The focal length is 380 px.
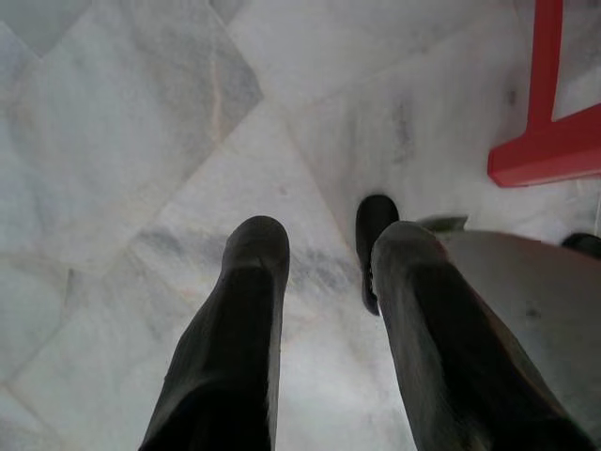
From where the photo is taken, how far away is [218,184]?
643 mm

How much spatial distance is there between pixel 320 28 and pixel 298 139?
0.18 m

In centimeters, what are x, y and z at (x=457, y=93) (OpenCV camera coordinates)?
(24.1, -20.7, 58.6)

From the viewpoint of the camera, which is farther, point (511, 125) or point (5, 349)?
point (5, 349)

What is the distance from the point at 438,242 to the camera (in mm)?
89

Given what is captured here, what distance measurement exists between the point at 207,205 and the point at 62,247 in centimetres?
28.7

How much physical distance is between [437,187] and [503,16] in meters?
0.27

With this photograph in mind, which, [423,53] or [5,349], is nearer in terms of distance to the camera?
[423,53]

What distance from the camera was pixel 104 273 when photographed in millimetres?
685

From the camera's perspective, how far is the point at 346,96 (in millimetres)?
605

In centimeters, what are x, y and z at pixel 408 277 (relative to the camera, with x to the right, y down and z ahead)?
(2.0, 1.0, 7.4)

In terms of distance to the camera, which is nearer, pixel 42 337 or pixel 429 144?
pixel 429 144

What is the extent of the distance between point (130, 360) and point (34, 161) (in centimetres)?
40.3

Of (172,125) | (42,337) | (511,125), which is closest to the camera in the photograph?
(511,125)

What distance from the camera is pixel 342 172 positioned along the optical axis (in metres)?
0.62

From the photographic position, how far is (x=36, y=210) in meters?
0.69

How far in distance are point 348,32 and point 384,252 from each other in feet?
1.93

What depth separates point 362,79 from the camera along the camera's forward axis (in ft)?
1.97

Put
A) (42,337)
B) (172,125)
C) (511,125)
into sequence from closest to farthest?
(511,125)
(172,125)
(42,337)

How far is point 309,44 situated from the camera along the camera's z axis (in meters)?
0.60

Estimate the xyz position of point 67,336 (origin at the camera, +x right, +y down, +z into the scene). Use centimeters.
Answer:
(-44.4, 20.8, 70.7)

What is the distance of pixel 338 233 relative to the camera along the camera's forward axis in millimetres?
633

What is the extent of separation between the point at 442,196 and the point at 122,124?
552 mm
